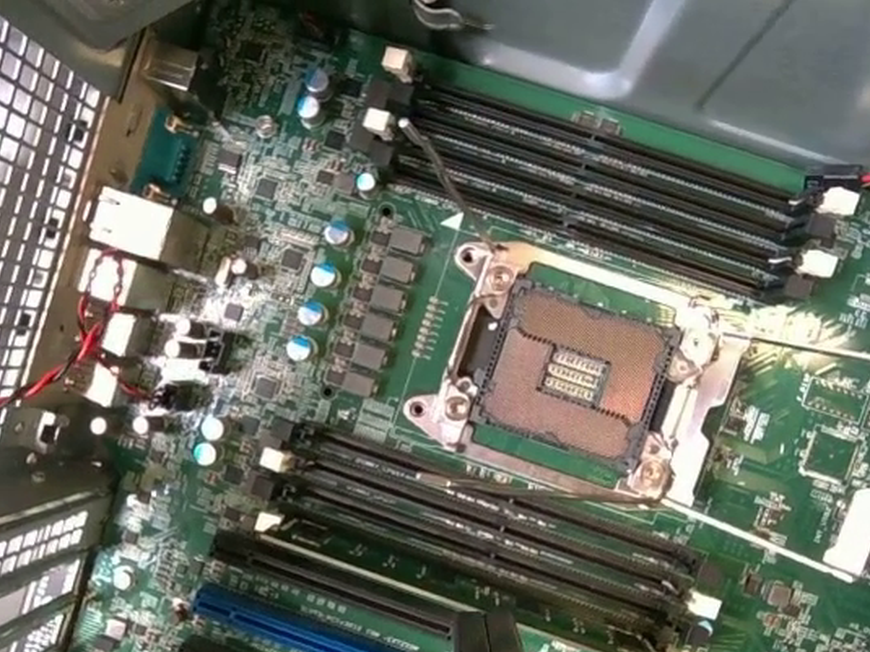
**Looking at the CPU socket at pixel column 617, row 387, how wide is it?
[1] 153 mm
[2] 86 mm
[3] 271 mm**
2

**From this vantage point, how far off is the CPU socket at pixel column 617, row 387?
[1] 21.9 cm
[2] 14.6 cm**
1

